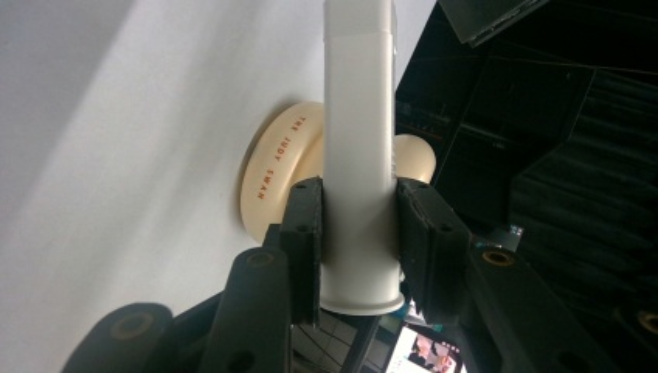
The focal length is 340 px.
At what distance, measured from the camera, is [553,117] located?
144.7cm

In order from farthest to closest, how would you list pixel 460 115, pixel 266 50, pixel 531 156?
pixel 531 156 > pixel 460 115 > pixel 266 50

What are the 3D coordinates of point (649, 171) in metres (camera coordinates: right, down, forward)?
(2.021, -0.089, 2.110)

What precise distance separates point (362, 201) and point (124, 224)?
10.1 cm

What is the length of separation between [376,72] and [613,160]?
2.723m

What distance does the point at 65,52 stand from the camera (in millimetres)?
91

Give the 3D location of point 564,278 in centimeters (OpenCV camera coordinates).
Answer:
(148.1, 58.5, 210.2)

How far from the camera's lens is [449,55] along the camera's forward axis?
4.676ft

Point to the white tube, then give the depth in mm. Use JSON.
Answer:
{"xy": [357, 156], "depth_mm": 83}

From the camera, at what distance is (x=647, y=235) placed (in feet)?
6.873

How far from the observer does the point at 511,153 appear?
1.900 m

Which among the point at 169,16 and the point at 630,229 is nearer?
the point at 169,16

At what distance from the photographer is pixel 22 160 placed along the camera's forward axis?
0.299 ft

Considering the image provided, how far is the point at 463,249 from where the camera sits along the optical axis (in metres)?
0.063

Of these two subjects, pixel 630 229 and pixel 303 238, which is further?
pixel 630 229

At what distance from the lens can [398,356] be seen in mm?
1257

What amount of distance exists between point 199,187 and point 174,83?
55mm

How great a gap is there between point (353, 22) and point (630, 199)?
2.779 meters
